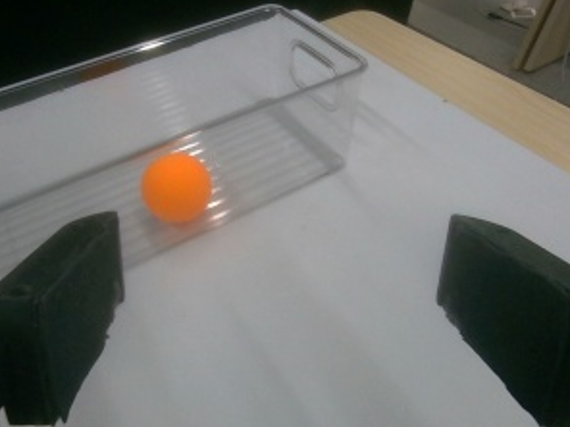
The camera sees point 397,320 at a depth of 0.216m.
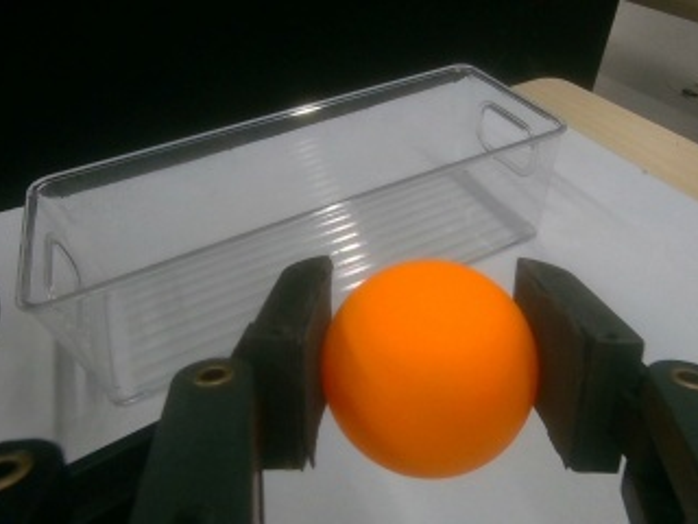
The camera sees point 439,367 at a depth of 0.069m.
